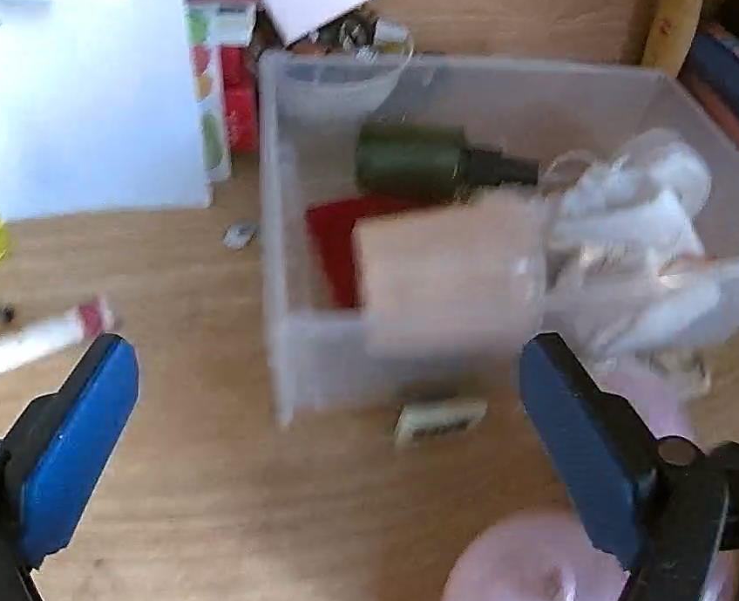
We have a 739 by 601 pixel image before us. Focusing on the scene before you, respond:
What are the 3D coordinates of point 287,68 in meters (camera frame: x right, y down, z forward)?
(-0.041, -0.116, 0.249)

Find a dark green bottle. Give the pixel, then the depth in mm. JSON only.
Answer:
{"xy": [416, 160], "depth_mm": 252}

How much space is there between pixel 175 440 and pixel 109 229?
0.13m

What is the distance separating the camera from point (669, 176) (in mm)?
246

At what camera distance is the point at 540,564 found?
0.15 m

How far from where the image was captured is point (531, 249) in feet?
0.63

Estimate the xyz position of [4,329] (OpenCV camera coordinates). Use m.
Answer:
(-0.177, 0.022, 0.220)

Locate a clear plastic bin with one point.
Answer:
(329, 365)

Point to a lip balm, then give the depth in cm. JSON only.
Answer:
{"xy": [33, 344], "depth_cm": 20.7}

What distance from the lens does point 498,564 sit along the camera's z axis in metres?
0.16

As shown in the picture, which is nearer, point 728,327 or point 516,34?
point 728,327

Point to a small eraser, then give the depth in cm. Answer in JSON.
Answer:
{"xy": [438, 422], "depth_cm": 20.2}

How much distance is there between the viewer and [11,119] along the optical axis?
0.21 m

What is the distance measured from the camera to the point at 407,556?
0.614 feet

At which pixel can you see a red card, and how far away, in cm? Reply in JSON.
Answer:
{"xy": [338, 235], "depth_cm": 26.1}

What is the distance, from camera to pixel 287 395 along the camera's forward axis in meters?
0.19

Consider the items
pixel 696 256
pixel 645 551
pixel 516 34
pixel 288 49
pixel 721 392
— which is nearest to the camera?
pixel 645 551

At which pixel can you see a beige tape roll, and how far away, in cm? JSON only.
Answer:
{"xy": [451, 278], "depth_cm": 19.1}

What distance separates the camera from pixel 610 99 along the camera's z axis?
29.3 cm

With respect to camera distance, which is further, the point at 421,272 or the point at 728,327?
the point at 728,327

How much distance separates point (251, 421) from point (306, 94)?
16.9 centimetres

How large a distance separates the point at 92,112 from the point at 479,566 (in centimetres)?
25.3

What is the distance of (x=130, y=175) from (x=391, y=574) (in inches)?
9.01
